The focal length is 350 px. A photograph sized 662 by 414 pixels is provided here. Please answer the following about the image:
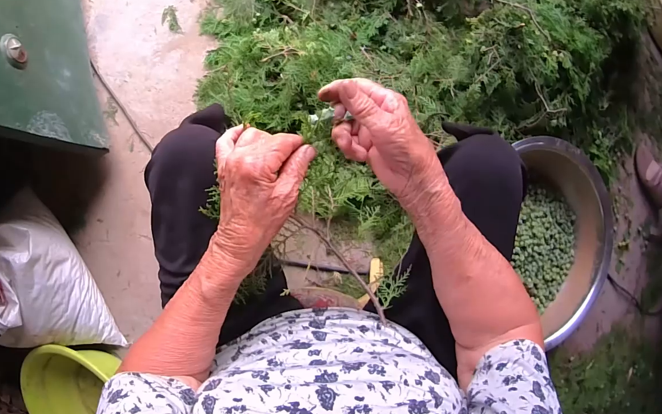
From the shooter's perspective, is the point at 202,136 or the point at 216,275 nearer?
the point at 216,275

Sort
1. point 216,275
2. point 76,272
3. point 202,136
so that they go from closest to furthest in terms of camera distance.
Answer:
point 216,275 → point 202,136 → point 76,272

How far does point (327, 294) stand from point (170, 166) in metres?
0.31

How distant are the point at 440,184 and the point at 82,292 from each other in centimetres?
85.6

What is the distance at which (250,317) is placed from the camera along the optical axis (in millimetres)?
395

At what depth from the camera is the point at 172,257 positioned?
36.2cm

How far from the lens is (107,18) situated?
80.1 cm

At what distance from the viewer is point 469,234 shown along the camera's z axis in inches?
12.26

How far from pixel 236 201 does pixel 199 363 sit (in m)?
0.17

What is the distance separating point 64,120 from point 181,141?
50.0 cm

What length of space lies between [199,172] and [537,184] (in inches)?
29.52

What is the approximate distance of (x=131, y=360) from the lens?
280mm

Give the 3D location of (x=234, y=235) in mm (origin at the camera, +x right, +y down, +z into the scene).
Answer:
(-80, 25, 286)

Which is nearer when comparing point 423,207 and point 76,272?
point 423,207

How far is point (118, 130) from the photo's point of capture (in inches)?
31.45

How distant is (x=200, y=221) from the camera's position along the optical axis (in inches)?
14.00

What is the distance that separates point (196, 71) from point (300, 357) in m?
0.77

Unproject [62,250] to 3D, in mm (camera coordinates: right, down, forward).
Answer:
(-650, 130, 681)

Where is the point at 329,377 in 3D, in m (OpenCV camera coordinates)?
(0.005, 0.145, 0.276)

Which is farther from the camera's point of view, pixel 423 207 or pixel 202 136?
pixel 202 136

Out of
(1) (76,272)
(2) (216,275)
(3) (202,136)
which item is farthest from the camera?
(1) (76,272)

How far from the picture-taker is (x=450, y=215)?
0.30 meters

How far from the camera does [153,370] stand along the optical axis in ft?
0.90
